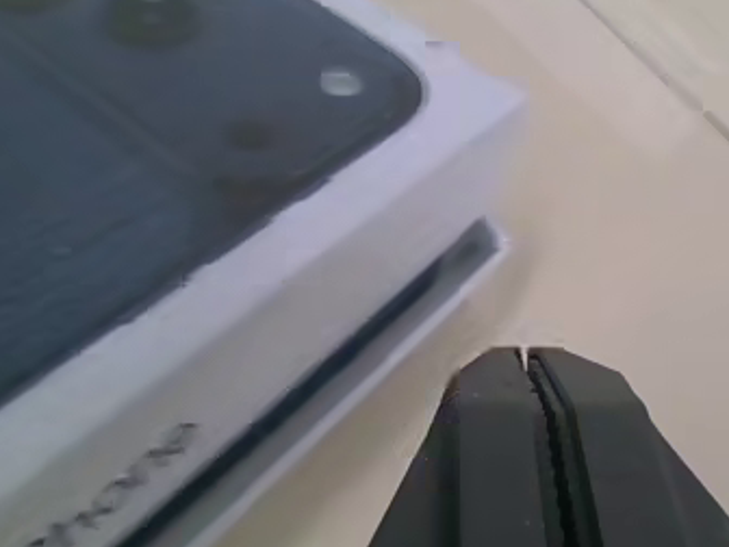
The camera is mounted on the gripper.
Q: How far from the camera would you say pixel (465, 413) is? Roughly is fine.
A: Close to 8 centimetres.
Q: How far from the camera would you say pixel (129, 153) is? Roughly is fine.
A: Close to 13 centimetres.
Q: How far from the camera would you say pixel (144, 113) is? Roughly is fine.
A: Close to 14 centimetres.
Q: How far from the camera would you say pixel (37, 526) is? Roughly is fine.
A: Close to 11 centimetres.
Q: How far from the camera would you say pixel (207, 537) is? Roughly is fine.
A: Close to 13 centimetres.
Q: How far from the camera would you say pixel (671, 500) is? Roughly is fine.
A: Close to 7 centimetres.
